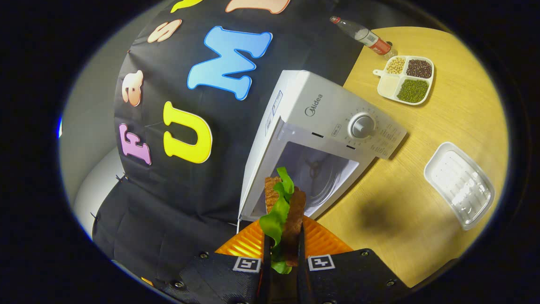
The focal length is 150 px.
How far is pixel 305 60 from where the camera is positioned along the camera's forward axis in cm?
45.0

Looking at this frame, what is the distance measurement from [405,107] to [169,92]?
32.51 inches

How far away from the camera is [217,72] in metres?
0.49

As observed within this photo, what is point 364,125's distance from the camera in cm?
18.0

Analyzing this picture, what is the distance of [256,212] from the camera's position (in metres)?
0.37

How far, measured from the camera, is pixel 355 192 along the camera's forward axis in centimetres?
31.7

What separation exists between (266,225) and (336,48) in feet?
2.12

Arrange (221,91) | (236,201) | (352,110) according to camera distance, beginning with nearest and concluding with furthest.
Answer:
(352,110) → (221,91) → (236,201)

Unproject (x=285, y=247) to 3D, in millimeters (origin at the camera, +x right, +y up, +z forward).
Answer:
(9, -81, 90)

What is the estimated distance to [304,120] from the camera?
0.611 ft

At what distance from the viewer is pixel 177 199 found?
777mm

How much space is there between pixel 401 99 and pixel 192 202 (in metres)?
1.09

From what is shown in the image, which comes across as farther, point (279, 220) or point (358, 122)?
point (358, 122)

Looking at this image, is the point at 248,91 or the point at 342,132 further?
the point at 248,91

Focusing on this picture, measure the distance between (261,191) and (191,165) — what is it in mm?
558

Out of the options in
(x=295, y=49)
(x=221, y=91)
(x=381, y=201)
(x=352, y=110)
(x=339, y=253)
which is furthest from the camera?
(x=221, y=91)

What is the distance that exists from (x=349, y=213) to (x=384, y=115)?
10.94 inches

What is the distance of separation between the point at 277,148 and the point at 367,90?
352mm

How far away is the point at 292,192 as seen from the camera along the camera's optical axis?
12.8 cm

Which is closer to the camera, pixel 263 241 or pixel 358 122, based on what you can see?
pixel 263 241

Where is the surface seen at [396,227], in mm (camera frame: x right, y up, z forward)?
(231, -160, 167)

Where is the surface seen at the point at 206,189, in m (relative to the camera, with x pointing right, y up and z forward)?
(-0.365, -0.239, 0.778)

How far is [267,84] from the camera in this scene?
51.5 cm
